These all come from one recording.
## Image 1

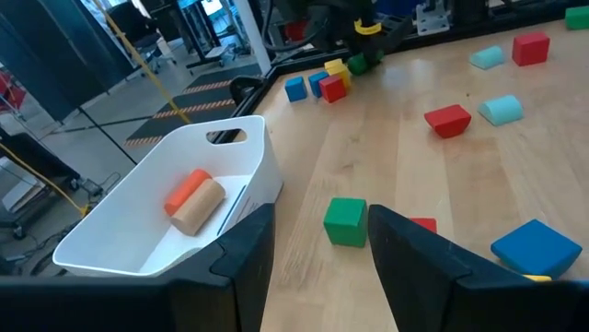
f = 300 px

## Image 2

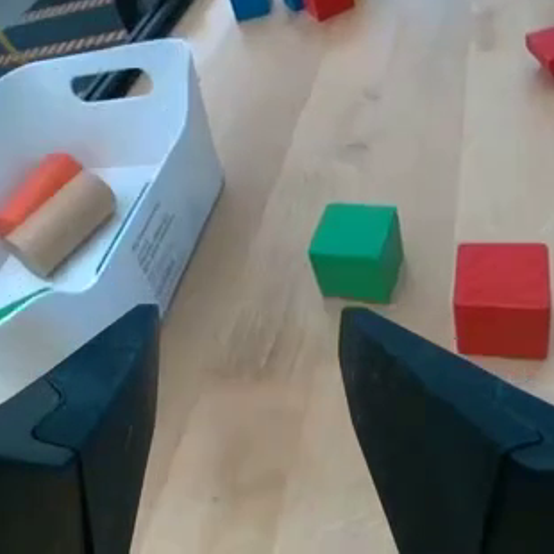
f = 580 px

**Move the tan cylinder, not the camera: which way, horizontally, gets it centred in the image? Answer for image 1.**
right

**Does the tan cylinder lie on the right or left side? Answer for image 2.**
left

